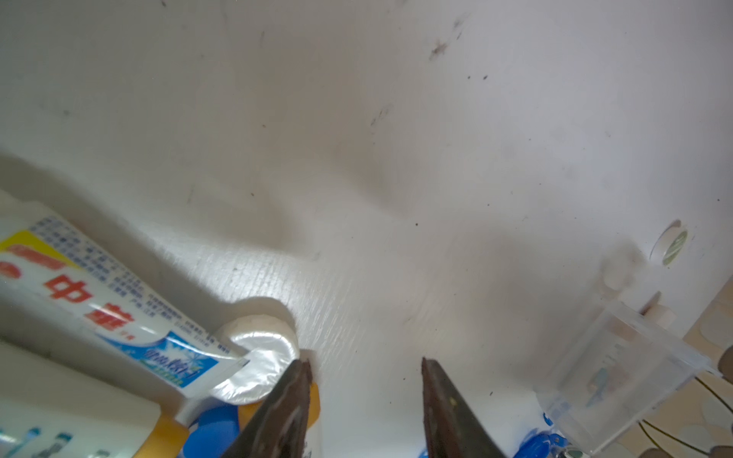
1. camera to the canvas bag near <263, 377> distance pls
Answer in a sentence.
I don't see the canvas bag anywhere in the frame.
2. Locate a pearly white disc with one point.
<258, 356>
